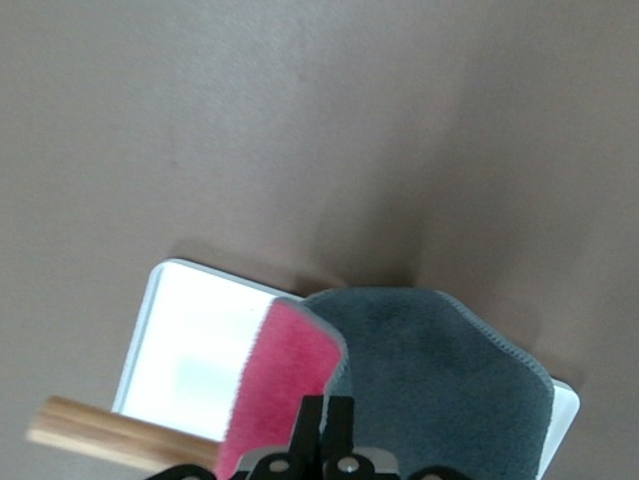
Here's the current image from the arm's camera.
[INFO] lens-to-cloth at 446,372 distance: 20.3 cm.
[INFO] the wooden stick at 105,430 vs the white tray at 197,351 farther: The white tray.
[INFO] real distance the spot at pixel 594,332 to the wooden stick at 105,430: 23.9 cm.
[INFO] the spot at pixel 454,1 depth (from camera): 22.6 cm.
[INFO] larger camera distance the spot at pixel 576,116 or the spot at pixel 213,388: The spot at pixel 213,388.
